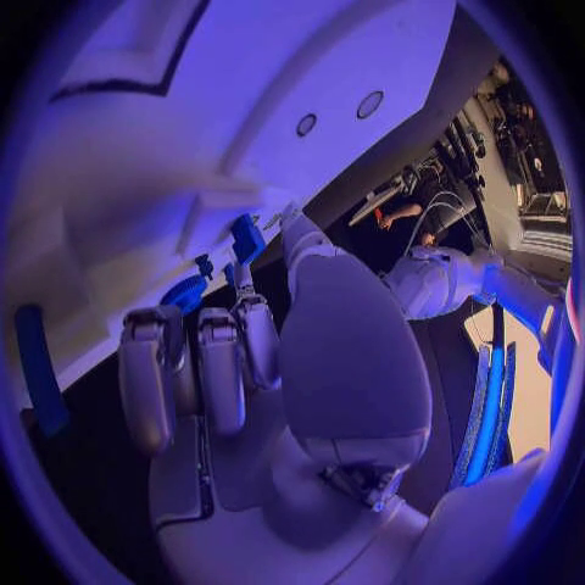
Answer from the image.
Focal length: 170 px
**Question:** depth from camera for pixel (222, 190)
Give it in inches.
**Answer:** 3.3 inches

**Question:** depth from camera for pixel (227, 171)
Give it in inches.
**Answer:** 2.8 inches

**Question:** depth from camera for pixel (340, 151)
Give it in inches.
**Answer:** 4.7 inches

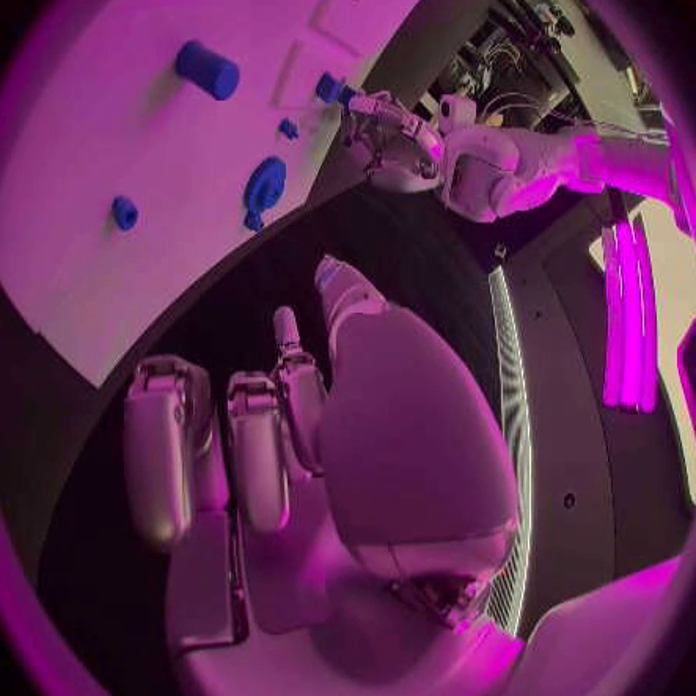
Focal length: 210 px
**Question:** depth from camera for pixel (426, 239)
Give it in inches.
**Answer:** 64.7 inches

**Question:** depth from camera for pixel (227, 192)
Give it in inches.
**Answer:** 6.6 inches

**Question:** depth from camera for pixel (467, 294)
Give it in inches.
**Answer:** 68.1 inches

